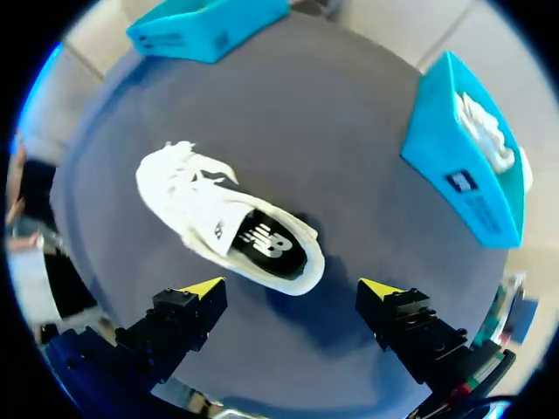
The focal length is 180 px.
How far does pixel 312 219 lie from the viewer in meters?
0.259

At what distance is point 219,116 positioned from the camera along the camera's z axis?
258mm

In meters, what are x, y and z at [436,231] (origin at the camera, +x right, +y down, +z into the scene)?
(0.276, 0.033, 0.272)

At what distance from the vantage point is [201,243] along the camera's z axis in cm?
16.3

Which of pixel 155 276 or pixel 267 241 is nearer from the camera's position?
pixel 267 241

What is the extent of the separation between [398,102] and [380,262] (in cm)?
31.7

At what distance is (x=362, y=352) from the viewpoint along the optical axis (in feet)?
0.829

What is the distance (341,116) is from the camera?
0.270 meters

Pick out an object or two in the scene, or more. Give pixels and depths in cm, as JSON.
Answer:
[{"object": "insole", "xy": [266, 246], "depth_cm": 21.6}, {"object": "shoe", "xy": [218, 218], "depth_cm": 15.9}]

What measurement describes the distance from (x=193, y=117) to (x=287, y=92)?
0.170 metres

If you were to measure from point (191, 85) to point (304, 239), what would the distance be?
36.1 cm

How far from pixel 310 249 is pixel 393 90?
37.4 centimetres

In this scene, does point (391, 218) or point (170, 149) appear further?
point (391, 218)

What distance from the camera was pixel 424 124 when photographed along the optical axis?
0.212 metres

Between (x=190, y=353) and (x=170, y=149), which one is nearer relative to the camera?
(x=170, y=149)

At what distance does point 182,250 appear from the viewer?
0.246 metres

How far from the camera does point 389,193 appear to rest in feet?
0.882

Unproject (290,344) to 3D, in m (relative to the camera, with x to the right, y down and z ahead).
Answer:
(-0.003, 0.212, 0.247)
